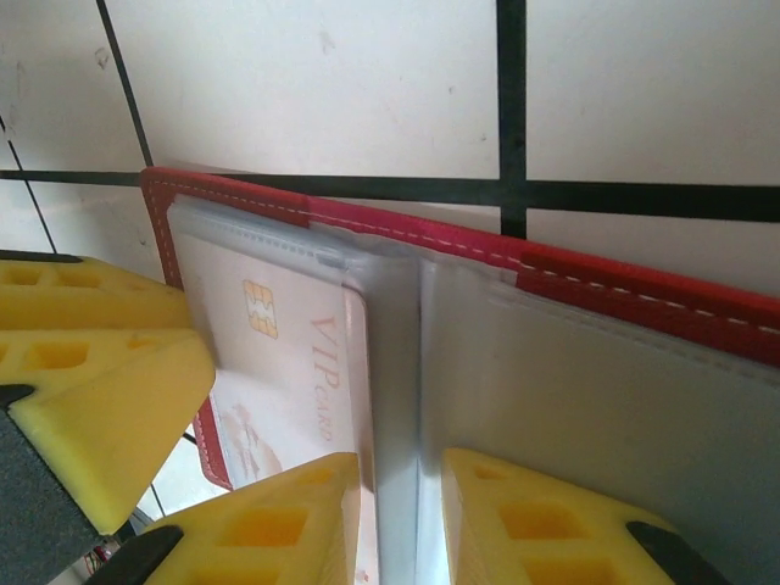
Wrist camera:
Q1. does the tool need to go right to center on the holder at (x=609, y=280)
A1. Yes.

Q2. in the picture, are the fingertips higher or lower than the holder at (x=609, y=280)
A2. Lower.

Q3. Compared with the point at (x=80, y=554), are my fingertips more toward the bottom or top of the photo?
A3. Top.

